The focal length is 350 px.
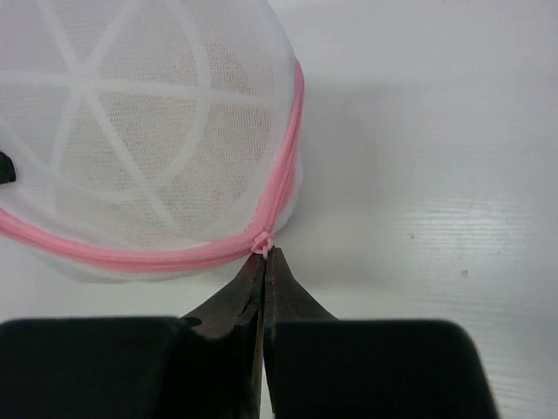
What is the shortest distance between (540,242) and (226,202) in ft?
0.667

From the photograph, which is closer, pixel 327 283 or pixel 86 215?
pixel 86 215

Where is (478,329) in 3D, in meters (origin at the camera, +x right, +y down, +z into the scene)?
(0.128, 0.076, 0.222)

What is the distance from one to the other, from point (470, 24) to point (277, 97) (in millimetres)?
193

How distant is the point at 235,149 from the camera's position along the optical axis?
145mm

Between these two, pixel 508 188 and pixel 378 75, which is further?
pixel 378 75

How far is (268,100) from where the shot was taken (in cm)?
14.1

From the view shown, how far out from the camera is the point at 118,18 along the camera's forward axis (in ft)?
0.486

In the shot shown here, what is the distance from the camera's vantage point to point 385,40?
262 mm

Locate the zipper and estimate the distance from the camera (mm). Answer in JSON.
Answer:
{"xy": [174, 255], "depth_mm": 142}

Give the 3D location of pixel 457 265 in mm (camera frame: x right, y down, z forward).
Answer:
(118, 36, 230)

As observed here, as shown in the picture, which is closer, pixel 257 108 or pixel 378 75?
pixel 257 108

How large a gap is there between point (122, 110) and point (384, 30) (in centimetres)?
21.1

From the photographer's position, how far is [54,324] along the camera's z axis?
1.36 inches

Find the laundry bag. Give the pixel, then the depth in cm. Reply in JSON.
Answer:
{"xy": [104, 79], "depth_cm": 14.7}

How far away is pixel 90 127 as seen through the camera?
146 millimetres

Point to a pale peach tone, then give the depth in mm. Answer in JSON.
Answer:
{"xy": [147, 145], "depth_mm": 144}

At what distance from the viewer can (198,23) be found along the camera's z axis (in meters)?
0.142

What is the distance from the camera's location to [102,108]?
0.479 ft

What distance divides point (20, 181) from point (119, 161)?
0.047m
